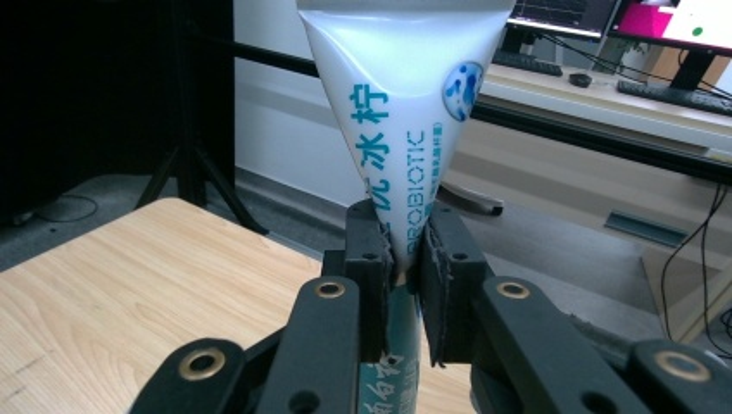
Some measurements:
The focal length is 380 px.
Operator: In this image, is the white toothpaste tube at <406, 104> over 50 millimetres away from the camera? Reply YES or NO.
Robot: YES.
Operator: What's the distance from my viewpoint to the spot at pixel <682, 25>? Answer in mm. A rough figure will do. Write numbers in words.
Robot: One thousand one hundred seventy-two millimetres.
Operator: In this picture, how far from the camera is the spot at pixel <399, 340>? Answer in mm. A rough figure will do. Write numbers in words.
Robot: One hundred millimetres.
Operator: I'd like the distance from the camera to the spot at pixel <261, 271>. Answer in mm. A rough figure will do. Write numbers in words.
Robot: Four hundred ninety-two millimetres.
